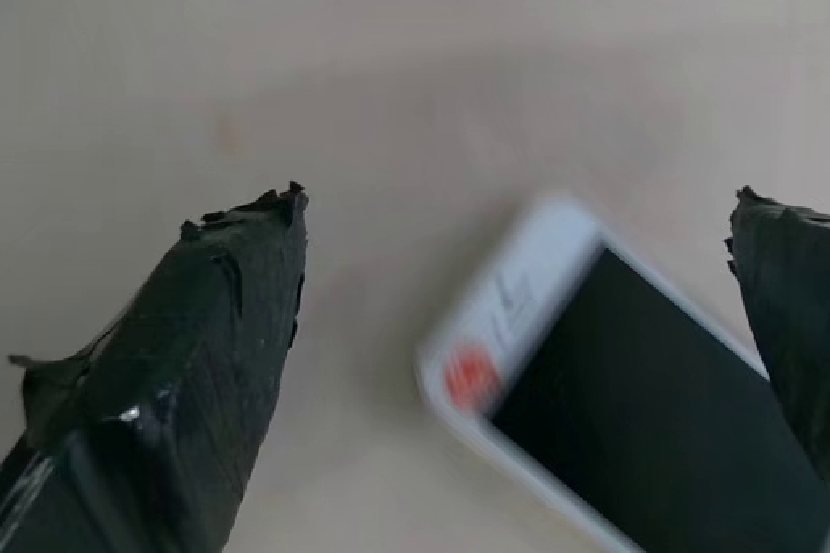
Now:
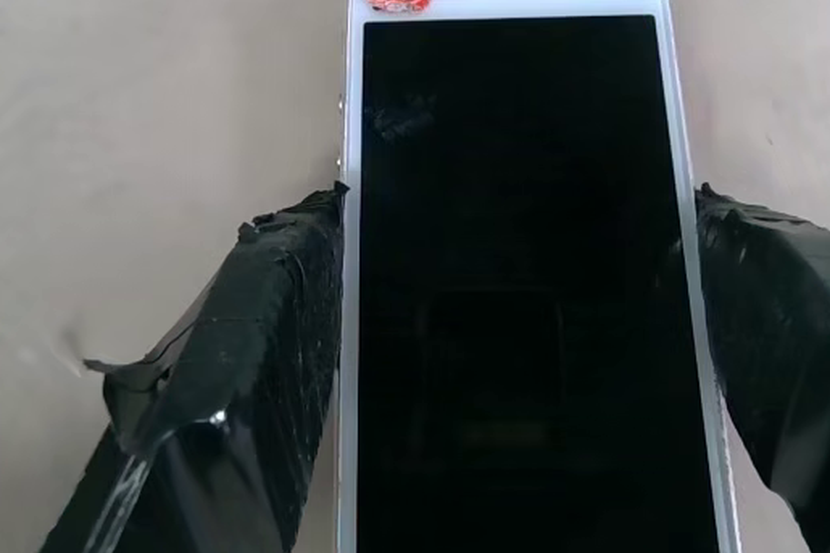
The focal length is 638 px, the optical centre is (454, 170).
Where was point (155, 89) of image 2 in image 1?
out of view
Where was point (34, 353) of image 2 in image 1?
out of view
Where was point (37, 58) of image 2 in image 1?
out of view
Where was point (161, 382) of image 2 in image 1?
on the gripper
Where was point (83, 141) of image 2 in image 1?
out of view
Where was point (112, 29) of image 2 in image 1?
out of view
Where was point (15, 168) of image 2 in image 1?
out of view
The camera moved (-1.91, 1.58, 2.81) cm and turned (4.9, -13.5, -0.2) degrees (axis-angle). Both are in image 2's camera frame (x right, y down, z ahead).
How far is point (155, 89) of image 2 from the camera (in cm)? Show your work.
Same point in image 1: out of view, so can't triangulate
Depth: about 11.5 cm
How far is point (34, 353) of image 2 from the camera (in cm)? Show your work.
Same point in image 1: out of view, so can't triangulate
Depth: about 9.9 cm
